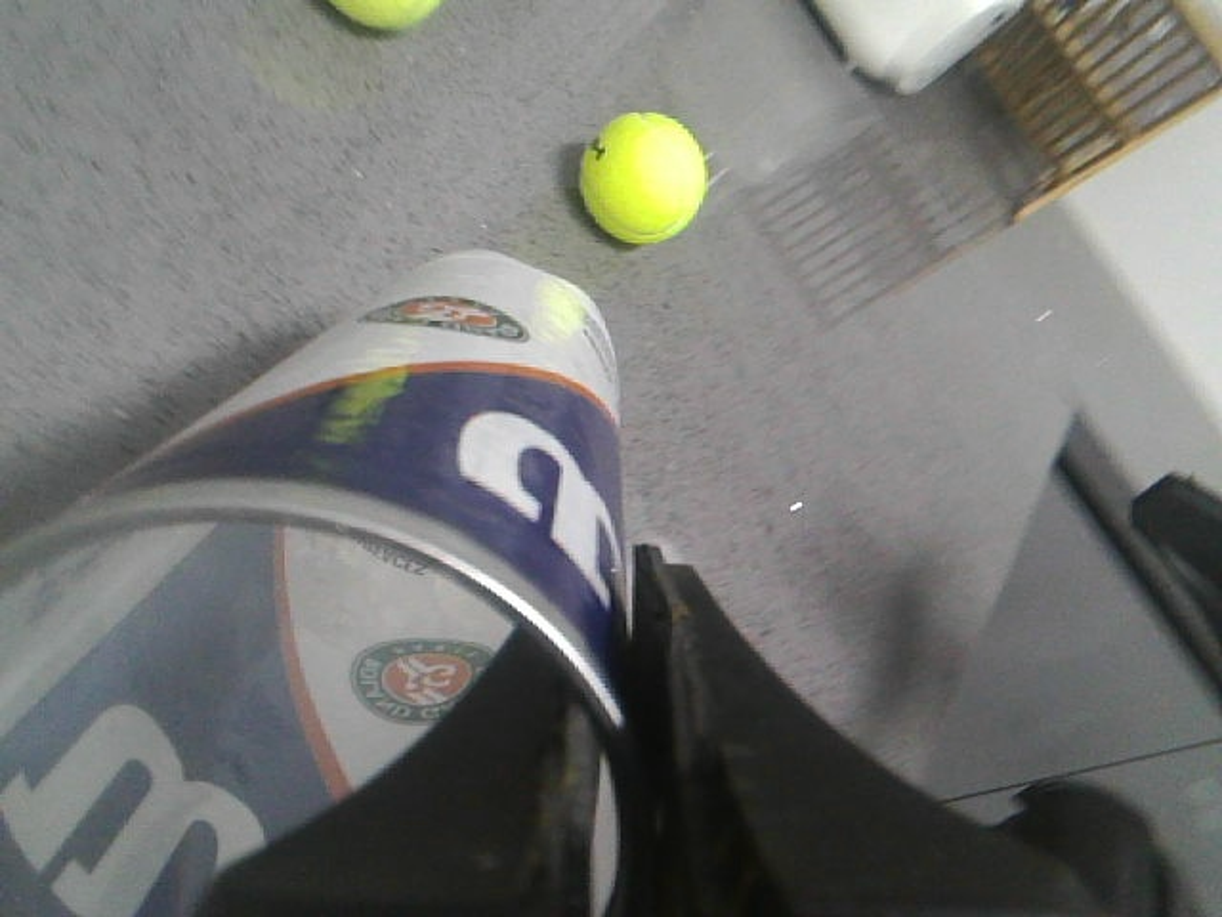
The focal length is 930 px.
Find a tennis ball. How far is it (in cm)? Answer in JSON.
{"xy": [642, 170], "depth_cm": 46.3}
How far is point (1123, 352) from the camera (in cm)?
114.1
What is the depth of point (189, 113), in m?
0.342
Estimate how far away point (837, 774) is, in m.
0.073
